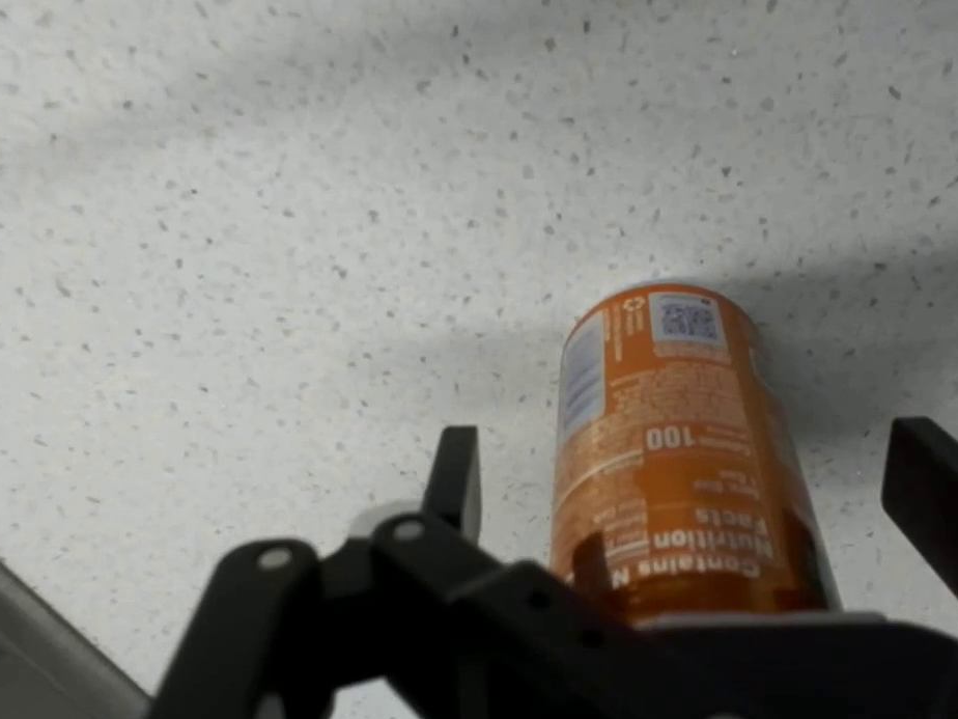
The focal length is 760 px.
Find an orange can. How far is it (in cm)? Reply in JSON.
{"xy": [686, 543], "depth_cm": 13.5}
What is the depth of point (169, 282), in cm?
20.9
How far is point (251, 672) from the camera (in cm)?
8.4
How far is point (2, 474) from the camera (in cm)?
26.0
